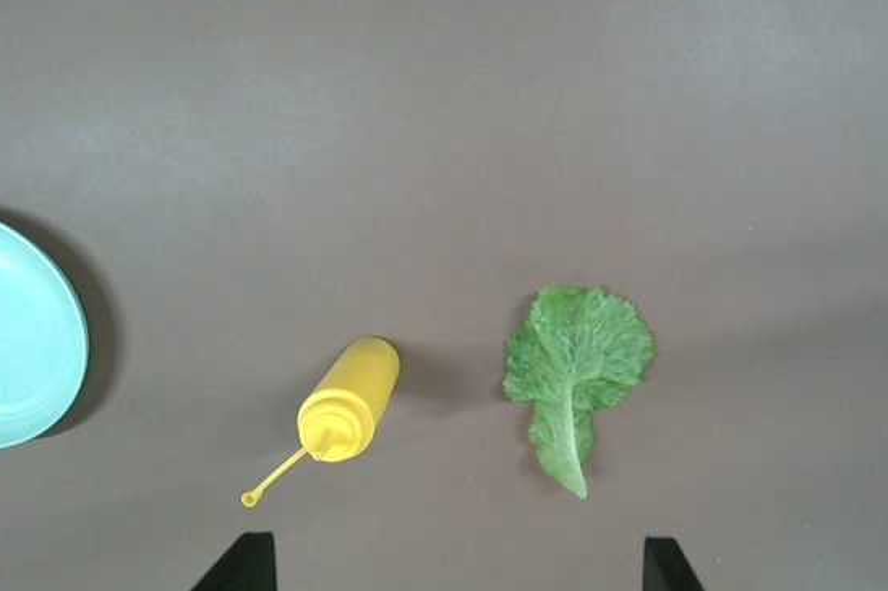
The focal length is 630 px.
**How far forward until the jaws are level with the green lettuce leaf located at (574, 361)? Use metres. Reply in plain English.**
Ignoring sideways offset, the green lettuce leaf located at (574, 361) is ahead of the fingertips along the approach axis by 0.343 metres.

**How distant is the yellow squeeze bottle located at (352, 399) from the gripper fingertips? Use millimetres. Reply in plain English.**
Measured from the fingertips, the yellow squeeze bottle located at (352, 399) is 234 millimetres away.

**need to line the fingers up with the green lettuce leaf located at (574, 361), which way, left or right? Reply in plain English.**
To bring the tool in line with the green lettuce leaf located at (574, 361), nudge it right.

